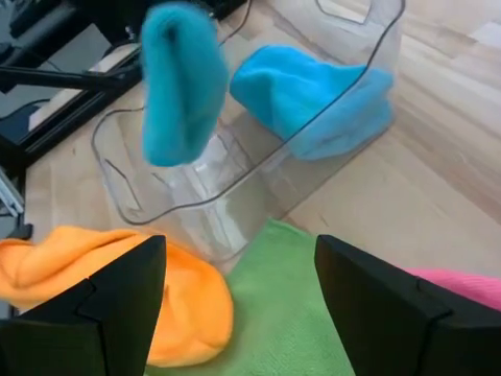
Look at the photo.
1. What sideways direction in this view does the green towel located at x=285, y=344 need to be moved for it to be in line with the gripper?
Left
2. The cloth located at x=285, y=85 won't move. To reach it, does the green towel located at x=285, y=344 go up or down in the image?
Up
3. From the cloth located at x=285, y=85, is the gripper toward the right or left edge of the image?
Left
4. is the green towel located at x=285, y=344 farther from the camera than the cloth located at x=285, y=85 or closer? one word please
Closer
